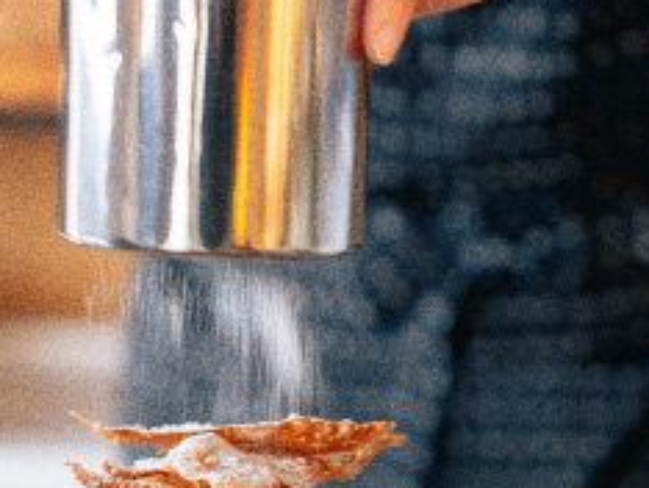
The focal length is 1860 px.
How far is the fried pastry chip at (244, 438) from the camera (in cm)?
92.5
